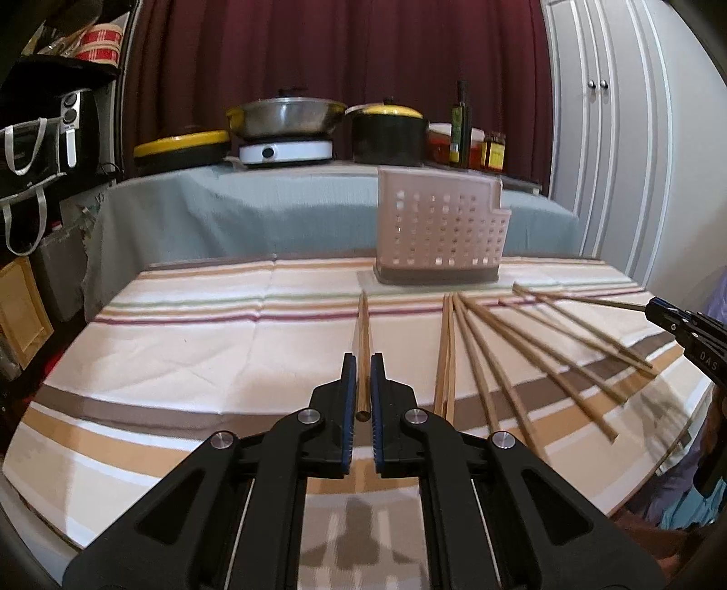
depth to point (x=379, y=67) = 78.7 cm
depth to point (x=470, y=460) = 6.0 cm
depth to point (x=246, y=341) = 24.8 cm
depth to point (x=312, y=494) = 12.8 cm
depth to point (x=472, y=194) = 31.1 cm
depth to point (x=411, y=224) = 32.6 cm
